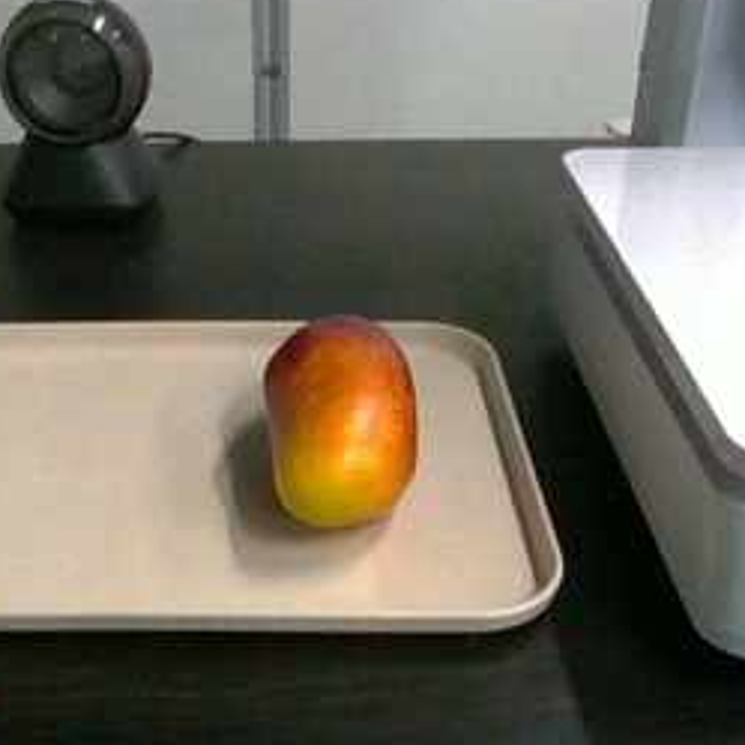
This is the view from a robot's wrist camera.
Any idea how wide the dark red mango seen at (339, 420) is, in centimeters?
5.8 cm.
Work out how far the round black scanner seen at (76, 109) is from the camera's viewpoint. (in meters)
0.722 m.
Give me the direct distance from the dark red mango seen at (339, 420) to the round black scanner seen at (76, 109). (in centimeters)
36.2 cm.
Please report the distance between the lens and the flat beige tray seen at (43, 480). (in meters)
0.499 m.
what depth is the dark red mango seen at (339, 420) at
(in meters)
0.445 m.
